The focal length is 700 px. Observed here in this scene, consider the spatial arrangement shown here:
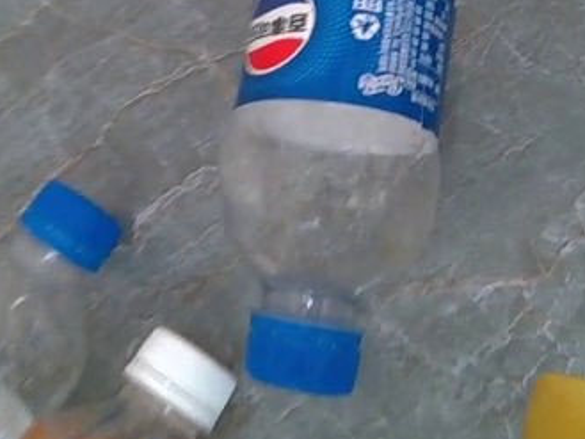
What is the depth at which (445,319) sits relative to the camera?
21.1cm

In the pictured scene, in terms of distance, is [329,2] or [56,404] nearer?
[329,2]

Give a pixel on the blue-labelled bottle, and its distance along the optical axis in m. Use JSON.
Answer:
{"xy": [340, 144], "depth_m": 0.175}

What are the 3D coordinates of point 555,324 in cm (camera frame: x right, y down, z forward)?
(7.2, 2.9, 20.3)

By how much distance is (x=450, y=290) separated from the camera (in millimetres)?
212

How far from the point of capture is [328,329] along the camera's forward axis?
18.0cm

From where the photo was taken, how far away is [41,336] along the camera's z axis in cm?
20.7

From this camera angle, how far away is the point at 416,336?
0.212 metres

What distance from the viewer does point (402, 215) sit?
0.185 metres

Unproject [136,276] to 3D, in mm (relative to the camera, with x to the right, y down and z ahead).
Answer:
(-54, 19, 237)

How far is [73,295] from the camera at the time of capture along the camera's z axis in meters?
0.218

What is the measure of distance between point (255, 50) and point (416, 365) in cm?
10.2

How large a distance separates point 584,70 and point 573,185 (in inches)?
1.42

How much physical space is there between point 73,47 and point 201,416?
0.152 meters

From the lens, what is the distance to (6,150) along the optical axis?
0.860ft

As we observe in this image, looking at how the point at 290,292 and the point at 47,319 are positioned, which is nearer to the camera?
the point at 290,292

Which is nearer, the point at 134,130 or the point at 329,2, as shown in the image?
the point at 329,2

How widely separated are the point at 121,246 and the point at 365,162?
0.104 meters
